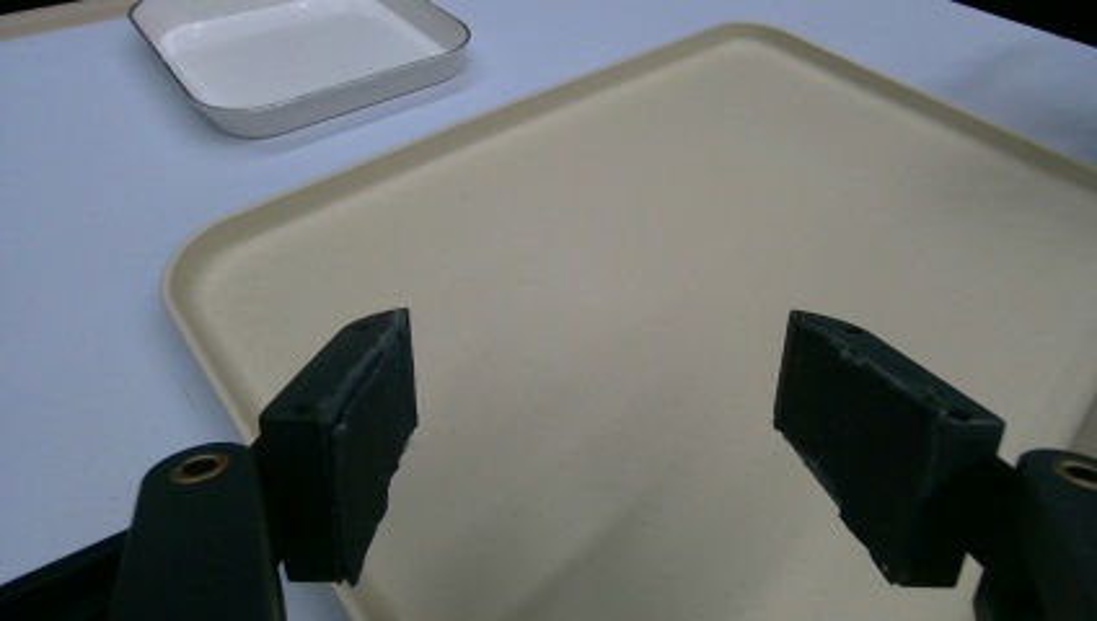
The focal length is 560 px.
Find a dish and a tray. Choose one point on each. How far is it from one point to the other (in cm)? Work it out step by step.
Dish: at (298, 60), depth ≈ 34.0 cm
Tray: at (622, 260), depth ≈ 23.9 cm
Offset across the image ≈ 22.5 cm
Depth offset = 34.0 - 23.9 = 10.1 cm
Total distance = √(offset across the image² + depth offset²) = √(22.5² + 10.1²) = 24.7 cm
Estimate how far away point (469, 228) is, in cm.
24.5
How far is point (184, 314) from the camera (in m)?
0.20
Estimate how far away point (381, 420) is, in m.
0.08
